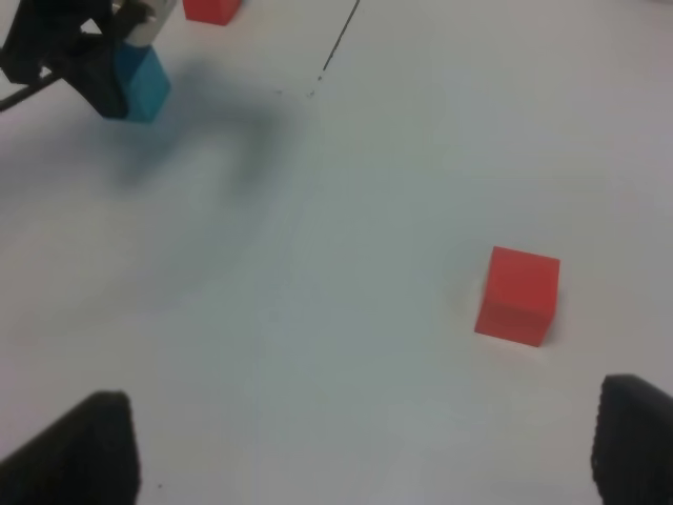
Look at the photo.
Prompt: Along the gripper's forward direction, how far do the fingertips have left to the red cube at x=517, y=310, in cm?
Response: roughly 22.9 centimetres

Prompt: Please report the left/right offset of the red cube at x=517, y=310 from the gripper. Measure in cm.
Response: 10.9 centimetres right

